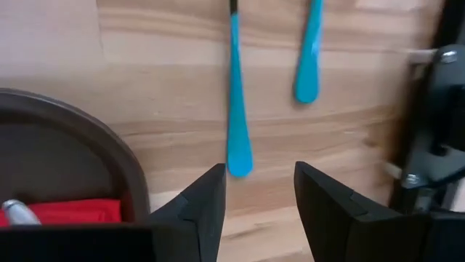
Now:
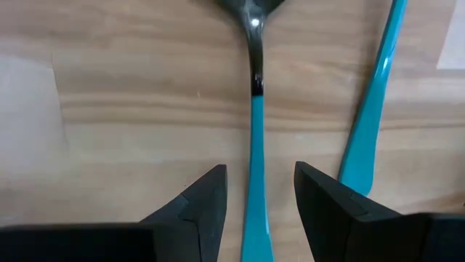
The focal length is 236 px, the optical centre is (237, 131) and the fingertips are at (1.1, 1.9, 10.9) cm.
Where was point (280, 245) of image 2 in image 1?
[255, 140]
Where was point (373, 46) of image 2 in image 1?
out of view
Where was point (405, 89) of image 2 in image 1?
[335, 20]
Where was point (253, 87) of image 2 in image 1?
[231, 5]
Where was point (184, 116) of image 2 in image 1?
[182, 27]
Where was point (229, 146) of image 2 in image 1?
[212, 55]
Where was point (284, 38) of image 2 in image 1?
out of view
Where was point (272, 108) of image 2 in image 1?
[244, 28]
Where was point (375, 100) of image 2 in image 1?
[315, 23]
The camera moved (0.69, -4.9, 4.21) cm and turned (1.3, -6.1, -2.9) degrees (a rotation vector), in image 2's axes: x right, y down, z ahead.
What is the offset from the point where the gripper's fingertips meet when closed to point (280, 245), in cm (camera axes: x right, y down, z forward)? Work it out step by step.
Same point in image 1: (255, 140)
Lens distortion: small
Without the rotation = (255, 140) rotated by (-1.3, 6.1, 2.9) degrees = (280, 147)
Disparity in y = 147 - 245 = -98 px
Pixels from centre = 147 - 131 = 16 px
Depth = (focal length * move down - pixels from centre * move ahead) / disparity = (236 * (-4.9) - 16 * 4.21) / (-98) = (-1156.4 - 67.36) / (-98) = -1223.76 / (-98) = 12.5 cm
Right of the camera = (x - centre x) * depth / focal length = (280 - 237) * 12.5 / 236 = 2.3 cm
Down from the camera = (y - centre y) * depth / focal length = (245 - 131) * 12.5 / 236 = 6.0 cm
Offset = (right, down, depth) - fingertips = (2.3, 6.0, 12.5) - (1.1, 1.9, 10.9) = (1.2, 4.1, 1.6) cm
Between the fingers? no
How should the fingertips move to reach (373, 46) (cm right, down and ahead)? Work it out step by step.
Same point in image 1: out of view, so can't triangulate
Estimated depth ≈ 10.2 cm
Right of the camera = (x - centre x) * depth / focal length = (373 - 237) * 10.2 / 236 = 5.9 cm
Down from the camera = (y - centre y) * depth / focal length = (46 - 131) * 10.2 / 236 = -3.7 cm
Offset = (right, down, depth) - fingertips = (5.9, -3.7, 10.2) - (1.1, 1.9, 10.9) = (4.8, -5.6, -0.7) cm
Between the fingers? no
